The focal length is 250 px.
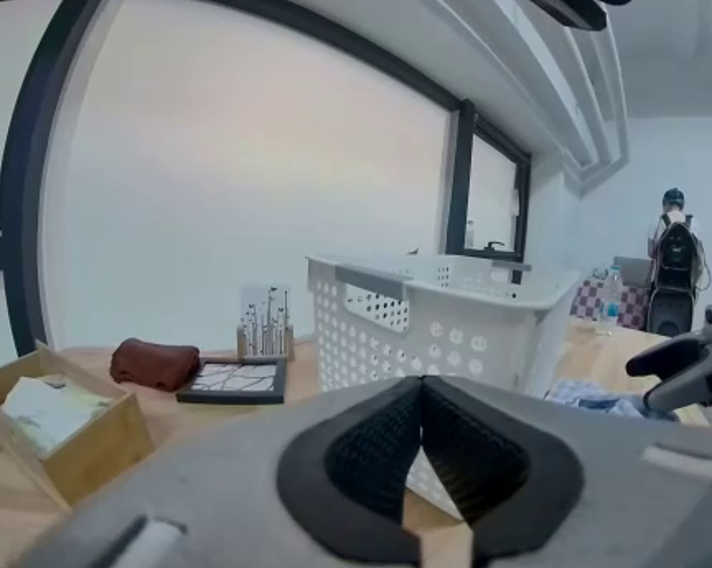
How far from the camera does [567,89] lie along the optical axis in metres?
0.904

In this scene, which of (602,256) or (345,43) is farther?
(602,256)

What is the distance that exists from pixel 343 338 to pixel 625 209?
2926 millimetres

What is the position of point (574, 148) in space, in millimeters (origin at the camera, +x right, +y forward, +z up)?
(1931, 1489, 1243)

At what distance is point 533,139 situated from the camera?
4.107 ft

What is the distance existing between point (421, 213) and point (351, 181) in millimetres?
405

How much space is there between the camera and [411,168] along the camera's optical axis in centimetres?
107.5

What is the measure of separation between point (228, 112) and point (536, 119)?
5.082 feet

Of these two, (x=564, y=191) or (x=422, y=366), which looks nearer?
(x=422, y=366)

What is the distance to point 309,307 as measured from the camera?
0.968 metres

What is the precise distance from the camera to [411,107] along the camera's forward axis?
3.279 feet

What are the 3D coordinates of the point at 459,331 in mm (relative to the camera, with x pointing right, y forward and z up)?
(59, 136, -29)

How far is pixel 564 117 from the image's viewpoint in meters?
1.128

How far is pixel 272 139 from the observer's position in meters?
0.768

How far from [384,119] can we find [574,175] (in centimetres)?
206.9

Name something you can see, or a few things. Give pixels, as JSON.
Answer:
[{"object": "cardboard box", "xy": [51, 427]}]

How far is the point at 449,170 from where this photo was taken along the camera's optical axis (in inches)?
46.15
